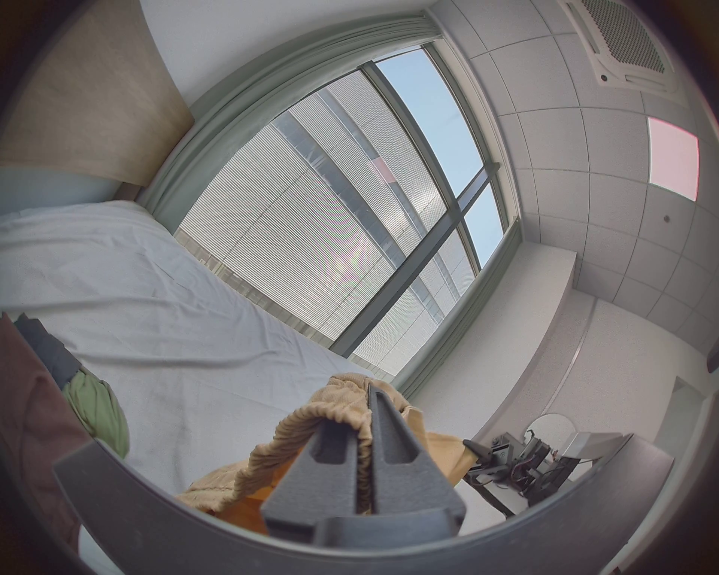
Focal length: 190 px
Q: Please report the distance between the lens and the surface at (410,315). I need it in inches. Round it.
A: Estimated at 68 in.
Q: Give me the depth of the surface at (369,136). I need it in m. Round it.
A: I'd estimate 1.15 m.
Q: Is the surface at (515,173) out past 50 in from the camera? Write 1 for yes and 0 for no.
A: 1
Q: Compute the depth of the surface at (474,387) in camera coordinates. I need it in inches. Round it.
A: I'd say 64 in.
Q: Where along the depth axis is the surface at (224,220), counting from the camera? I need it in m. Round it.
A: Its depth is about 0.91 m.
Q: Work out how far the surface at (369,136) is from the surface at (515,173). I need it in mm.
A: Somewhere around 1691 mm.
